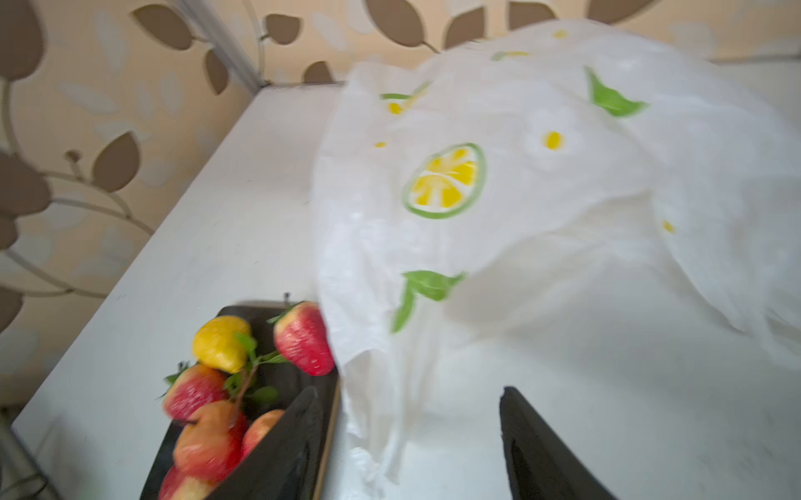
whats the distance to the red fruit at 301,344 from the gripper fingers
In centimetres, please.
~22.1 cm
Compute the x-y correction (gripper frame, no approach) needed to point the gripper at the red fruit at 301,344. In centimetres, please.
left by 10.5 cm, then down by 12.5 cm
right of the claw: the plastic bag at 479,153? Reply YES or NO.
YES
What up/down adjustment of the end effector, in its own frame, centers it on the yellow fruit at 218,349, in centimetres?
down by 14.6 cm
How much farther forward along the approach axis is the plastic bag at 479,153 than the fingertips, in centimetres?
~14.7 cm
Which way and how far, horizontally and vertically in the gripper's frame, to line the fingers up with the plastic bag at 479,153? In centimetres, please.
right by 5.4 cm, then up by 5.0 cm
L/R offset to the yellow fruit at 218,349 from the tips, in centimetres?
left by 20.4 cm
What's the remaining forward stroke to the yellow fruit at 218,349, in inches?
~6.4 in
